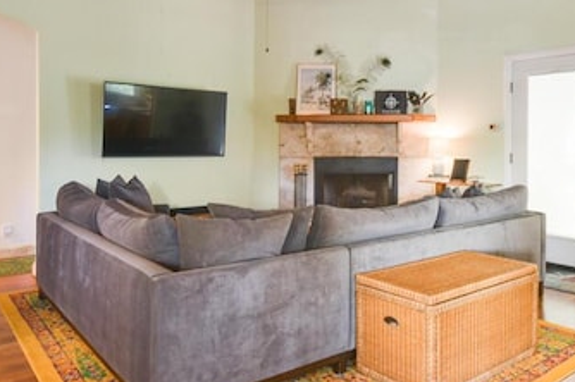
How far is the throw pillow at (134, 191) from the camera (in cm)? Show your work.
Edges: (108, 186), (154, 205)
Physical span ≈ 35.1 cm
Apparent span = √((154 − 108)² + (205 − 186)²) = 50 px
Focal length ≈ 530 px
Distance = focal length × physical span / apparent span = 530 × 35.1 / 50 = 372.1 cm
